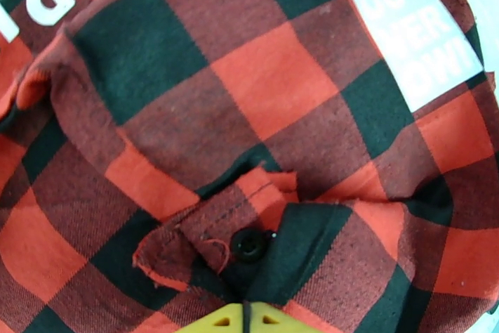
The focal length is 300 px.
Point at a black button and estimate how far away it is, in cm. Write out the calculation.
Position in the image: (248, 244)
Edge pixels: (232, 239), (265, 250)
Span in the image = sqrt((265 - 232)^2 + (250 - 239)^2) = 35 px
Actual span: about 1.2 cm
Distance = focal length * actual span / span in the image = 300 * 1.2 / 35 = 10.3 cm
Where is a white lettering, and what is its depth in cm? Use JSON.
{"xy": [45, 16], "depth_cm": 9.6}
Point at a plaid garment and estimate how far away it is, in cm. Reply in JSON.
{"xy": [213, 94], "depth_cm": 9.7}
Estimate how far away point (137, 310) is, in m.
0.104
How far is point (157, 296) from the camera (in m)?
0.105
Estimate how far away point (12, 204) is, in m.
0.088
